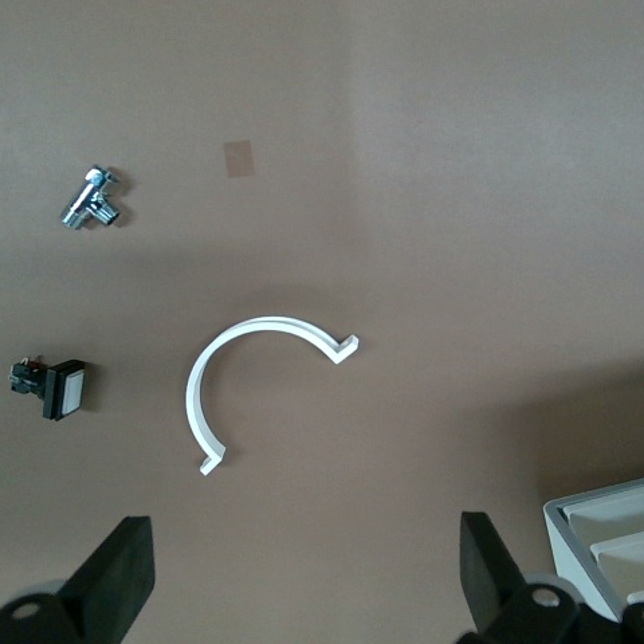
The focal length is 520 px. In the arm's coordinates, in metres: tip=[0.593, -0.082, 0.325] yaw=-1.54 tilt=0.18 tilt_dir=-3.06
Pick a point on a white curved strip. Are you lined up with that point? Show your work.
White curved strip: pixel (336, 349)
Going straight down, the gripper lands at: (327, 300)
Error right in the image ~ 0.007 m
Error up in the image ~ -0.044 m
Image right, in the arm's axes = (cos(yaw), sin(yaw)) = (cos(-1.54), sin(-1.54)) = (0.031, -1.000)
Image up, in the arm's axes = (-sin(yaw), cos(yaw)) = (1.000, 0.031)
Move = error right * image right + error up * image up = 0.007 * (0.031, -1.000) + (-0.044) * (1.000, 0.031) = (-0.044, -0.008) m
New position = tip + move = (0.593, -0.082) + (-0.044, -0.008) = (0.549, -0.090) m
Length of the move = sqrt((-0.044)**2 + (-0.008)**2) = 0.045 m
Lined up (within 0.02 m)? 0.045 >= 0.02, so no
